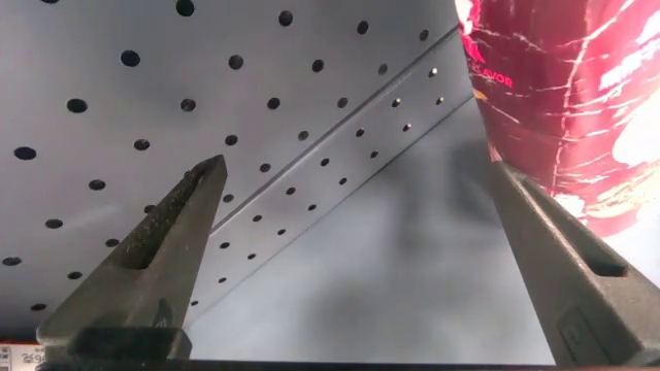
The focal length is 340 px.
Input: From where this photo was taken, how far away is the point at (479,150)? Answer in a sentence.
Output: In this image, the depth of the point at (479,150) is roughly 0.197 m.
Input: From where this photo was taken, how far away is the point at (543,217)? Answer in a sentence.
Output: In this image, the depth of the point at (543,217) is roughly 0.089 m.
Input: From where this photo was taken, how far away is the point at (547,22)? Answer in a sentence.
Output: In this image, the depth of the point at (547,22) is roughly 0.074 m.
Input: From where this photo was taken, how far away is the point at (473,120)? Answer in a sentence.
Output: In this image, the depth of the point at (473,120) is roughly 0.208 m.
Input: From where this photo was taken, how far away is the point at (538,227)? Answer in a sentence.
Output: In this image, the depth of the point at (538,227) is roughly 0.090 m.
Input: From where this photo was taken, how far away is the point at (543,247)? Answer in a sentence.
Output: In this image, the depth of the point at (543,247) is roughly 0.088 m.
